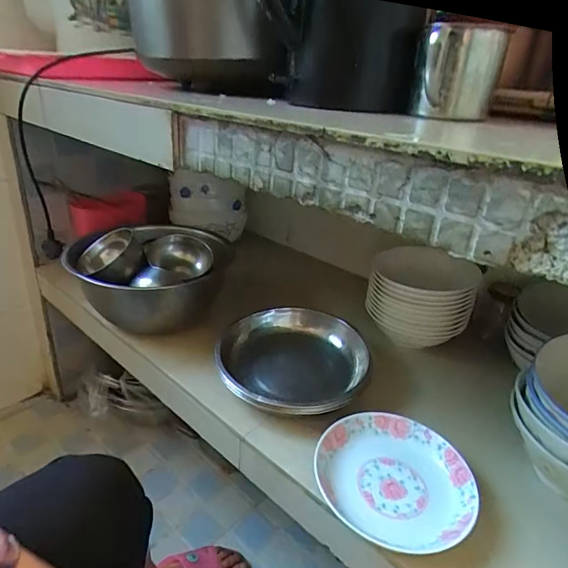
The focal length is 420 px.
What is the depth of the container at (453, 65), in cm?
42.1
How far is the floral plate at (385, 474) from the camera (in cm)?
47.1
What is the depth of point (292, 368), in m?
0.597
